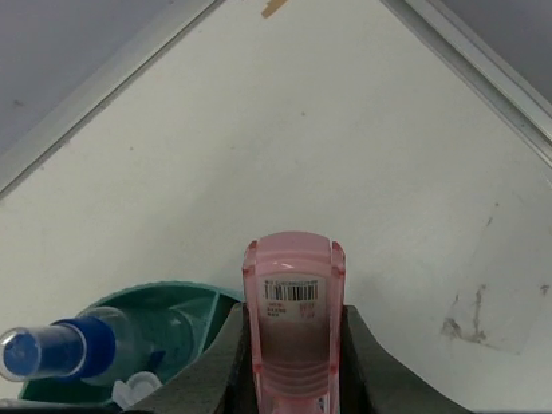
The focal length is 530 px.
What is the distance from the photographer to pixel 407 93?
1.059 feet

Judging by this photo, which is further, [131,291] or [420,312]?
[420,312]

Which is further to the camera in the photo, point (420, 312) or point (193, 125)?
point (193, 125)

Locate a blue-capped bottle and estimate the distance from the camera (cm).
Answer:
(66, 349), 17.9 cm

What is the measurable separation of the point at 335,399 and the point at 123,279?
0.22m

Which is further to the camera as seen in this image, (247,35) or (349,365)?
(247,35)

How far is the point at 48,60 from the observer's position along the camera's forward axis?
0.36 m

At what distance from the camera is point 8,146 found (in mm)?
379

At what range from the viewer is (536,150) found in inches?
11.91

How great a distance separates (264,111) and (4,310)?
21.3 centimetres

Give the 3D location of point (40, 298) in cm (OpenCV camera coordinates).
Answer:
(-15.2, 5.9, 34.5)

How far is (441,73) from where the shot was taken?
0.32 meters

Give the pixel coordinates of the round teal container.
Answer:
(185, 306)

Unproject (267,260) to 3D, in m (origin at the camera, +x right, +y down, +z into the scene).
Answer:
(-0.002, 0.014, 0.134)

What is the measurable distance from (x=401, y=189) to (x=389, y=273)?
0.05 metres

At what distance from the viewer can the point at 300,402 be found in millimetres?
142

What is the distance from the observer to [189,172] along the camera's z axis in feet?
1.12

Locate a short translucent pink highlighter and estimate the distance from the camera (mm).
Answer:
(292, 357), 139 mm

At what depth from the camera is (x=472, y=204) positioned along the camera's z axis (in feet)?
0.98

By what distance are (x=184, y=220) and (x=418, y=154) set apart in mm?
150
